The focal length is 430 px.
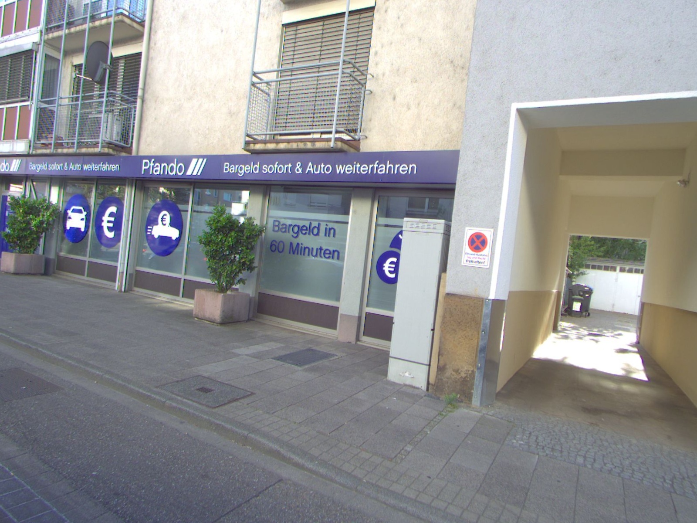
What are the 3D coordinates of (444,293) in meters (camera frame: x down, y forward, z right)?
(0.35, 4.74, 1.07)

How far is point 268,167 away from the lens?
7339mm

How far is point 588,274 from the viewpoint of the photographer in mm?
26265

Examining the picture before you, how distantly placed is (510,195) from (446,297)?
1234 millimetres

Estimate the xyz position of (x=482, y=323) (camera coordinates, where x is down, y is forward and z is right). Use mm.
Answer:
(633, 4479, 1418)

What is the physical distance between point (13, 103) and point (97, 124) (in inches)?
148

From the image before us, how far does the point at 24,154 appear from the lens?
440 inches

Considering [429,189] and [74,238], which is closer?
[429,189]

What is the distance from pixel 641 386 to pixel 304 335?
5.34m

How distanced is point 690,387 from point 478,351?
403 cm

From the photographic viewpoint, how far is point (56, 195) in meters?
11.5

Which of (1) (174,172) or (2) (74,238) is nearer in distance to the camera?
(1) (174,172)

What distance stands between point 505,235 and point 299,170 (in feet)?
12.0

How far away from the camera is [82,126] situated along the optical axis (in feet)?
33.0

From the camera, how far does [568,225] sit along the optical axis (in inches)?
517

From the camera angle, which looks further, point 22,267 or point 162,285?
point 22,267

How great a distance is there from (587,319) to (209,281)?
1705 cm

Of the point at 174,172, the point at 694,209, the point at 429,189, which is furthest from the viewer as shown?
the point at 174,172

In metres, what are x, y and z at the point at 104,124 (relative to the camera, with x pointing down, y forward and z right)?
(-2.88, 9.74, -5.35)

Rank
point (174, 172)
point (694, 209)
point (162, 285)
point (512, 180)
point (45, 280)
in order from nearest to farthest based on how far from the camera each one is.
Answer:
point (512, 180) < point (694, 209) < point (174, 172) < point (162, 285) < point (45, 280)

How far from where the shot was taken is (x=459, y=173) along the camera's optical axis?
4.83 meters

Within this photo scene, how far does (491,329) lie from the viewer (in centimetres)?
448

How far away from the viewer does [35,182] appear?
1244 cm
